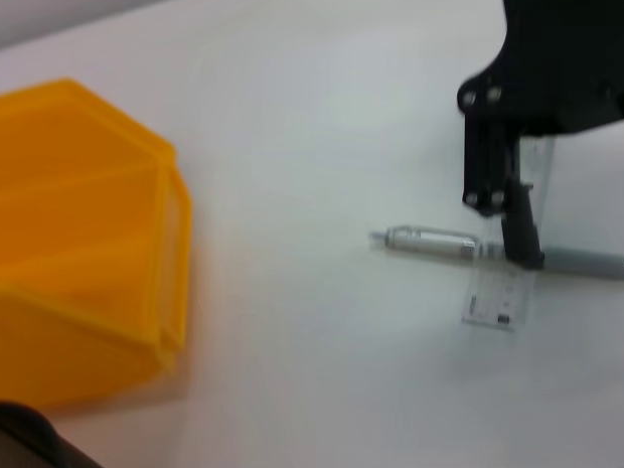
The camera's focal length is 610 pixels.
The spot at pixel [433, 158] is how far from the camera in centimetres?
The spot at pixel [433, 158] sits about 39.3cm away.
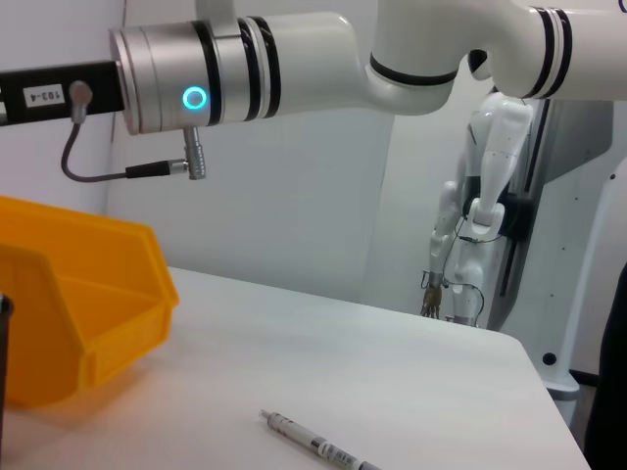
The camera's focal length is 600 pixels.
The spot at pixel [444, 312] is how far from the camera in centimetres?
The spot at pixel [444, 312] sits about 226.4cm away.
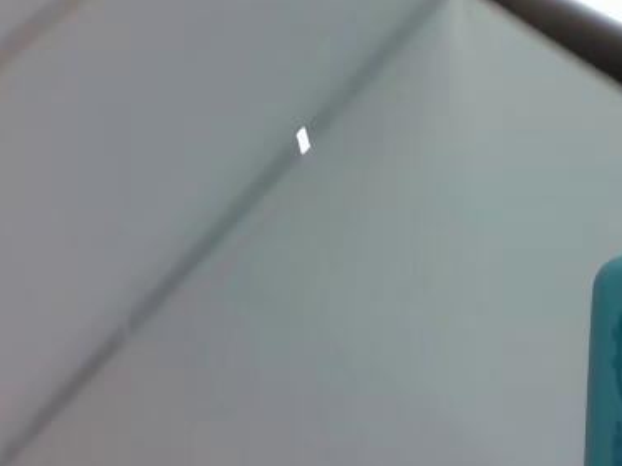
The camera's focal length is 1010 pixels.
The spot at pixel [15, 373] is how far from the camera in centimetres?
The spot at pixel [15, 373] sits about 79.8cm away.
